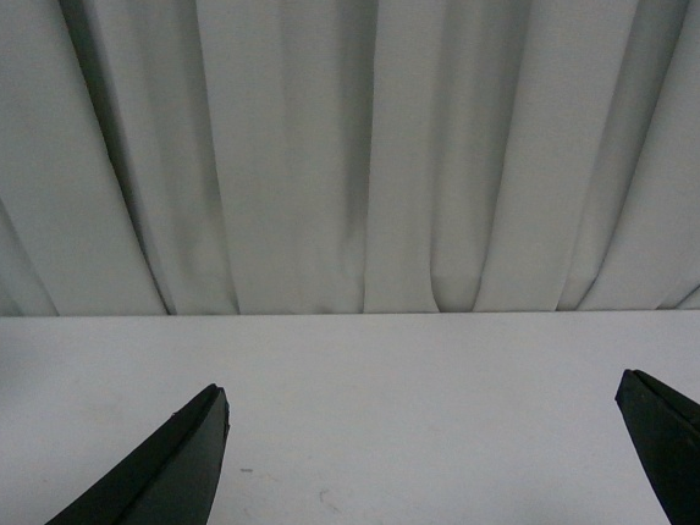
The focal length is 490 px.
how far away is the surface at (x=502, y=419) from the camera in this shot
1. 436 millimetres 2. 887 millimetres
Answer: 1
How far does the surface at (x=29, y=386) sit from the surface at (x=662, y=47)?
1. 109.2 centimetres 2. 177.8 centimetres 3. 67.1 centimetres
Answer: 3
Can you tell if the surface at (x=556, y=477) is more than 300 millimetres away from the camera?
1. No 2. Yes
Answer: 2
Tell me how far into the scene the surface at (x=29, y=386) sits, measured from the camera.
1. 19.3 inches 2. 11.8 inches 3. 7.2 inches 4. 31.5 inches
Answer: 1
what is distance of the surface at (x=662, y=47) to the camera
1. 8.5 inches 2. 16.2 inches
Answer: 2
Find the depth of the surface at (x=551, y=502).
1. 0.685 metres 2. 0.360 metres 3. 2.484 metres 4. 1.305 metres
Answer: 2
